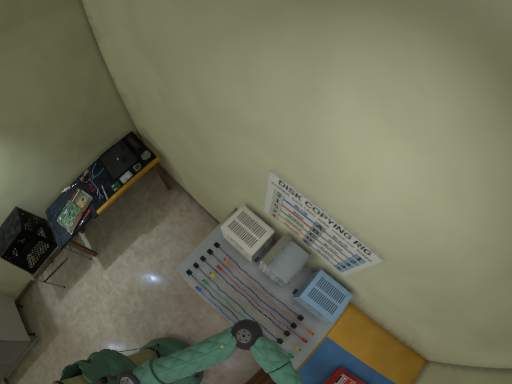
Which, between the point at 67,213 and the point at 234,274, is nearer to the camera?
the point at 234,274

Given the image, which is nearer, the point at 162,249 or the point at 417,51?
the point at 417,51

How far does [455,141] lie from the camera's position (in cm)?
22.6

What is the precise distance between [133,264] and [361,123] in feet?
6.80

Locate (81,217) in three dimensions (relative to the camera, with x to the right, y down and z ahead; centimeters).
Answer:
(-132.8, 19.4, 137.9)

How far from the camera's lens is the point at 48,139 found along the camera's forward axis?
3.780ft

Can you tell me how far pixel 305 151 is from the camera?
0.50 m

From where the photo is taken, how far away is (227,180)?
39.89 inches

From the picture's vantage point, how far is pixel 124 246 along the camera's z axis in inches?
72.97

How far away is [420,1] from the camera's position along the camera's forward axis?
0.466 ft

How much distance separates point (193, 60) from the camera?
1.758 feet

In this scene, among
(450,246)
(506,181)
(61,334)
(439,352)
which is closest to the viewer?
(506,181)

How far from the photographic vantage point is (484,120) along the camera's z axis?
17.3cm

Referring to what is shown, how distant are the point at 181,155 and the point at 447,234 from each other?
1306 millimetres

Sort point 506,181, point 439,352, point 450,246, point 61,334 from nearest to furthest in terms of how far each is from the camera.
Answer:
1. point 506,181
2. point 450,246
3. point 439,352
4. point 61,334

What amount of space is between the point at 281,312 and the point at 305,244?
37.7 centimetres

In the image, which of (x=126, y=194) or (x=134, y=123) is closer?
(x=134, y=123)

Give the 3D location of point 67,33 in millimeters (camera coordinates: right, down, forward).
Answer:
(-1167, -981, 819)

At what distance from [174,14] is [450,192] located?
2.335 feet

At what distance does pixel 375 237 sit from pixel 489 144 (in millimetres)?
377

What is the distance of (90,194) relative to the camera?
1486 millimetres

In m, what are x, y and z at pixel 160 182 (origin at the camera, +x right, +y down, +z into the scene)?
(-0.967, -0.096, 2.176)

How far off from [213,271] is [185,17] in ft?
3.35
